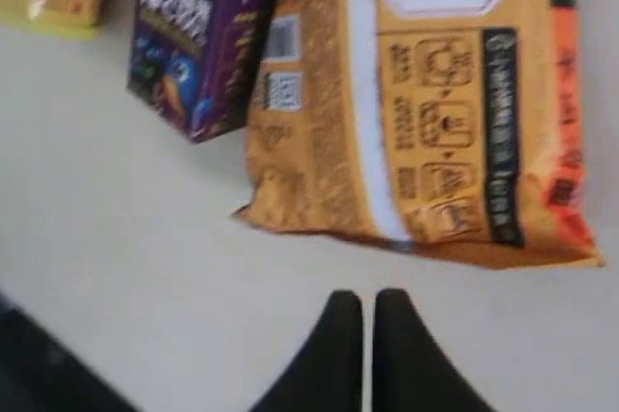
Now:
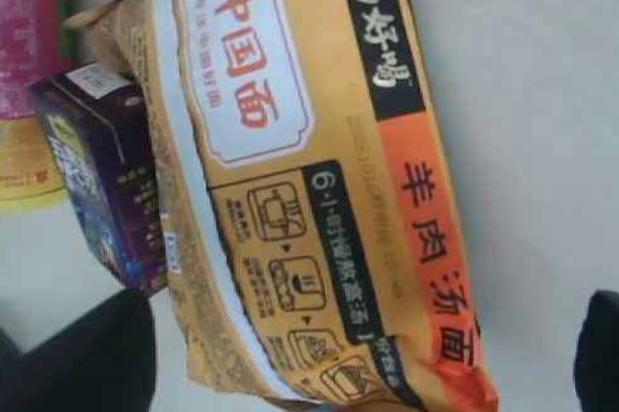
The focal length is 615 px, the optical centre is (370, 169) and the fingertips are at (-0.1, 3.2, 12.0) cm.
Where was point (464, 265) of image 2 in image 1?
[580, 136]
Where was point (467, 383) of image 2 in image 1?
[569, 223]
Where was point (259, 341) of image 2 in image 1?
[386, 171]
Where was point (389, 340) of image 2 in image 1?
[509, 183]
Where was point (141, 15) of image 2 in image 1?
out of view
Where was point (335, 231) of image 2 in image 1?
[498, 85]
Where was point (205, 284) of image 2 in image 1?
[339, 117]
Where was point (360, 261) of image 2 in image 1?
[517, 111]
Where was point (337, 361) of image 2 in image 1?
[449, 199]
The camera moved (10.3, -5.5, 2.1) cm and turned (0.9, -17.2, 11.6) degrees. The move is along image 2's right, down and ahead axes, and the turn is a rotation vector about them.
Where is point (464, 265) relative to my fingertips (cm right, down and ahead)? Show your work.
In image 1: (580, 136)
Lens distortion: small
With the camera's turn undone = (580, 136) rotated by (-0.9, 17.2, -11.6) degrees = (803, 72)
Shift in x = 803 - 464 = 339 px
Pixels from centre = 803 - 370 = 433 px
Depth = (focal length * move right - pixels from centre * move ahead) / shift = (615 * 10.3 - 433 * 2.1) / 339 = (6334.5 - 909.3) / 339 = 5425.2 / 339 = 16.0 cm
Right of the camera = (x - centre x) * depth / focal length = (464 - 370) * 16.0 / 615 = 2.4 cm
Down from the camera = (y - centre y) * depth / focal length = (265 - 169) * 16.0 / 615 = 2.5 cm
From the fingertips = (right, down, depth) - fingertips = (2.4, 2.5, 16.0) - (-0.1, 3.2, 12.0) = (2.5, -0.7, 4.0) cm
Between the fingers? no
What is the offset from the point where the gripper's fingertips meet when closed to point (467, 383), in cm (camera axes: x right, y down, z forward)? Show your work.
In image 1: (569, 223)
Lens distortion: small
With the camera's turn undone = (569, 223) rotated by (-0.9, 17.2, -11.6) degrees = (811, 174)
Shift in x = 811 - 467 = 344 px
Pixels from centre = 811 - 370 = 441 px
Depth = (focal length * move right - pixels from centre * move ahead) / shift = (615 * 10.3 - 441 * 2.1) / 344 = (6334.5 - 926.1) / 344 = 5408.4 / 344 = 15.7 cm
Right of the camera = (x - centre x) * depth / focal length = (467 - 370) * 15.7 / 615 = 2.5 cm
Down from the camera = (y - centre y) * depth / focal length = (383 - 169) * 15.7 / 615 = 5.5 cm
From the fingertips = (right, down, depth) - fingertips = (2.5, 5.5, 15.7) - (-0.1, 3.2, 12.0) = (2.6, 2.3, 3.7) cm
Between the fingers? no
